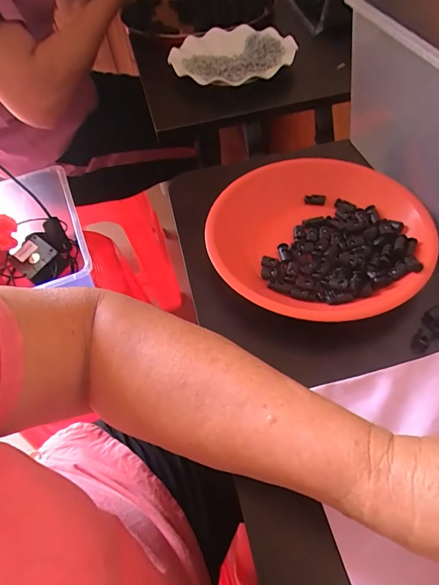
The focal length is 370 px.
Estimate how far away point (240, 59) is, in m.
0.555
